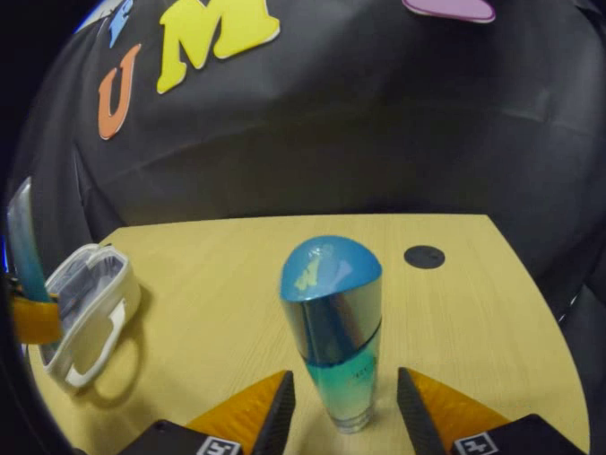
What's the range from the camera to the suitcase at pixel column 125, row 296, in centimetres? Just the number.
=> 32.3
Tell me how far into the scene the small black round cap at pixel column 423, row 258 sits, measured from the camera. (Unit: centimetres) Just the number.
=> 37.0
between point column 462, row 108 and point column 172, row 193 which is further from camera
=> point column 172, row 193
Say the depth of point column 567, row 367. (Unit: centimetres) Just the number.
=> 15.2
